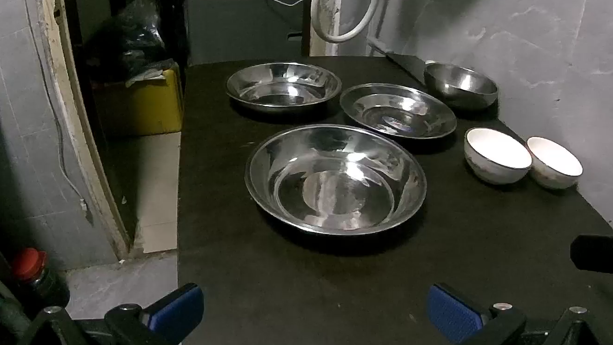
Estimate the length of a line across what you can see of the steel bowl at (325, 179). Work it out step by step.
Real span ≈ 15.4 cm
Edge pixels: (245, 179), (425, 179)
Apparent span = 425 - 245 = 180 px
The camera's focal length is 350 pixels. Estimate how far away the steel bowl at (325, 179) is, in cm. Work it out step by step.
Depth = focal length × real span / apparent span = 350 × 15.4 / 180 = 29.9 cm
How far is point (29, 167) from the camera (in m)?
0.824
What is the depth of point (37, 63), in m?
0.675
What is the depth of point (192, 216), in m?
0.278
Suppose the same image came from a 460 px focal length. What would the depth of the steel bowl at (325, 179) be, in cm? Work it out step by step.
Depth = focal length × real span / apparent span = 460 × 15.4 / 180 = 39.4 cm
